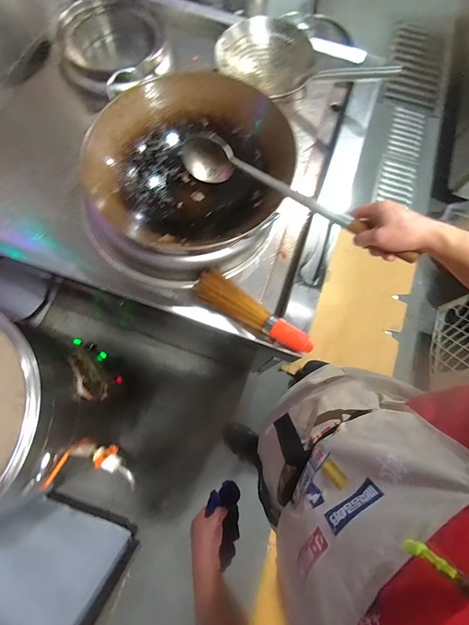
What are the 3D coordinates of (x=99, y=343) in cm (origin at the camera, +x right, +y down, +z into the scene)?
(-66.5, 15.3, 149.3)

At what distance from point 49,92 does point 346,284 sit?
1.50 metres

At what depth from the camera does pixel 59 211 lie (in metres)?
0.89

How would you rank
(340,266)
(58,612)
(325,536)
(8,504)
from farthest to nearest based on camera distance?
(340,266)
(8,504)
(58,612)
(325,536)

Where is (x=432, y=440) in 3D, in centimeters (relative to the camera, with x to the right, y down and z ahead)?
(17.7, 11.5, 27.1)

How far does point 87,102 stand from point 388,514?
1.23 meters

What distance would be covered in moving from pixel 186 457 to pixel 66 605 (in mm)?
699

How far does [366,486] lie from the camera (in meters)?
0.28

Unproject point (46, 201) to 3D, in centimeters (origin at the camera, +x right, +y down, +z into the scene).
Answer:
(-54.7, -32.4, 88.2)

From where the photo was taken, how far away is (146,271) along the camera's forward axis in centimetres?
78.6

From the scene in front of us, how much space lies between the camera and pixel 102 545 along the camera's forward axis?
98.6cm

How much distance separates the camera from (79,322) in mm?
1486

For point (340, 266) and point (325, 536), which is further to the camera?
point (340, 266)

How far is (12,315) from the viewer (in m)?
1.23

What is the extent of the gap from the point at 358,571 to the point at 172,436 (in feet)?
4.36

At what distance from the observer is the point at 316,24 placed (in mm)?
1499

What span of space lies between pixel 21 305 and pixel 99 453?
708 mm

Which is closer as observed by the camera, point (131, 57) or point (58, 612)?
point (58, 612)

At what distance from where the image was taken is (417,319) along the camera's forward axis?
1.61 metres

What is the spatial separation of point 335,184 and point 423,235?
0.53 m

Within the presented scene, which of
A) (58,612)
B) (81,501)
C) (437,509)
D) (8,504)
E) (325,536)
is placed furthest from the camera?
(81,501)

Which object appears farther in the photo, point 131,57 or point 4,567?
point 131,57

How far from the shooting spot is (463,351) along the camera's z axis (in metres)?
1.20
